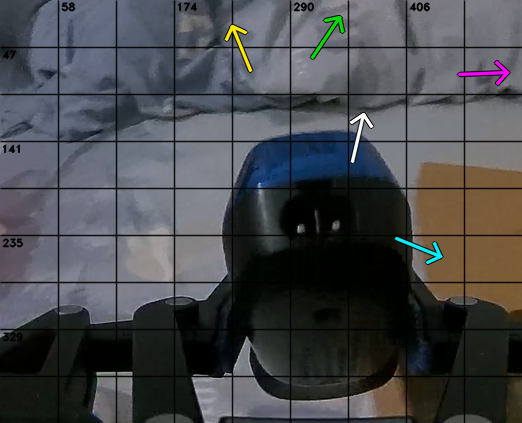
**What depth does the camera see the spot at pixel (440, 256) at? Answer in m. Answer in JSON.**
{"estimate_m": 0.445}

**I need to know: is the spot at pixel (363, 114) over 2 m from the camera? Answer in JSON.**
{"estimate": false}

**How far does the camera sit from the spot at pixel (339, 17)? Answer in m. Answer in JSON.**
{"estimate_m": 0.751}

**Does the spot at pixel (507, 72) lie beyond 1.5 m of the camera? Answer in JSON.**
{"estimate": false}

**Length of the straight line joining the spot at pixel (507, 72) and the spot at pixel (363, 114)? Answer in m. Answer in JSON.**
{"estimate_m": 0.292}

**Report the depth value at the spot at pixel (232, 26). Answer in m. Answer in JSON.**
{"estimate_m": 0.811}

